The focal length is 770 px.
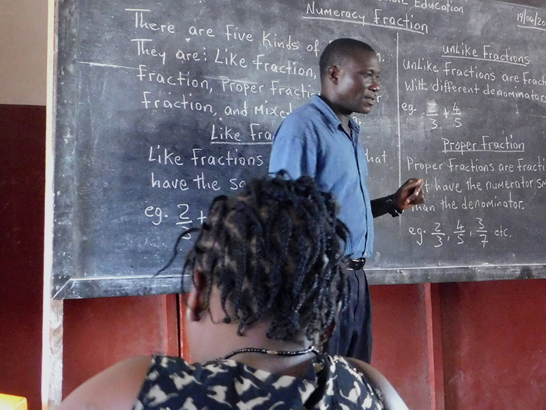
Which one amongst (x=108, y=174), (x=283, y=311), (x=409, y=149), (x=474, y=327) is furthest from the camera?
(x=474, y=327)

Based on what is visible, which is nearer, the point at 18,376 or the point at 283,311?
the point at 283,311

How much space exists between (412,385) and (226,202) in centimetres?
241

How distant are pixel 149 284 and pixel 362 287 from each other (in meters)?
0.65

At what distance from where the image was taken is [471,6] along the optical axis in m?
2.92

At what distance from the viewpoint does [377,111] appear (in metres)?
2.73

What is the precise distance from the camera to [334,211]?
1.25m

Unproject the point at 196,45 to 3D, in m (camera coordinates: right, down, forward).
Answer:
(-0.24, -0.50, 2.47)

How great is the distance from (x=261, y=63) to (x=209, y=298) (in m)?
1.60

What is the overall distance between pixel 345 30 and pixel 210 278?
180cm

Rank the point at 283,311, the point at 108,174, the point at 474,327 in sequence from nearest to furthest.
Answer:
the point at 283,311 → the point at 108,174 → the point at 474,327

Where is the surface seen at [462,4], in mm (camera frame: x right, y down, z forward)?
(726, -771, 2910)

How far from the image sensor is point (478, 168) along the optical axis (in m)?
2.91

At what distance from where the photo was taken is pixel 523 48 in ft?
9.84

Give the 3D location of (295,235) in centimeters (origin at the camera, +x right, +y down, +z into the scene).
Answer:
(3, 4, 108)

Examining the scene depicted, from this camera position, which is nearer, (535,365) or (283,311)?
(283,311)

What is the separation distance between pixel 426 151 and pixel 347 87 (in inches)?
20.6

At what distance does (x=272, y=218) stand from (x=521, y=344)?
2707 mm

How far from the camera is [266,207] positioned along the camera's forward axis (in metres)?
1.09

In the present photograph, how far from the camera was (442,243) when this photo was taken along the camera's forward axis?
2809 millimetres

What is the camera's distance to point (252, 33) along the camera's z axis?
255 cm

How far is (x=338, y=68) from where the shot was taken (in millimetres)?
2482

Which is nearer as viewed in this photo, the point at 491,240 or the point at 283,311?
the point at 283,311
